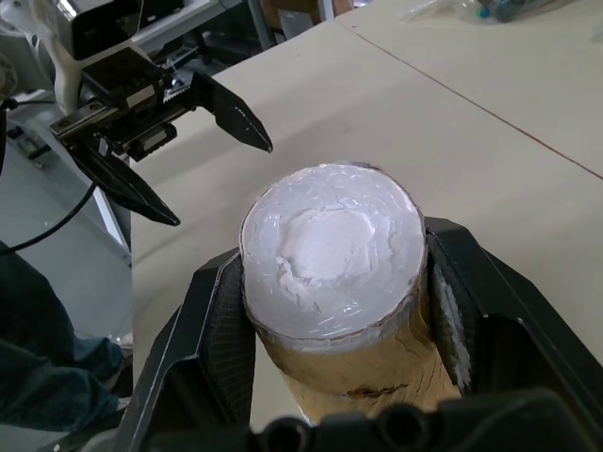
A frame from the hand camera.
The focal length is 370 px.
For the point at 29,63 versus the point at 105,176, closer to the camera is the point at 105,176.
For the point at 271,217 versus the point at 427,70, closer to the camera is the point at 271,217.
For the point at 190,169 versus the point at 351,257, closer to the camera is the point at 351,257.
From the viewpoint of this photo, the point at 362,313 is 7.3 cm away.
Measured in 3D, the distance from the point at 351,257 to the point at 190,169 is 36.9 cm.
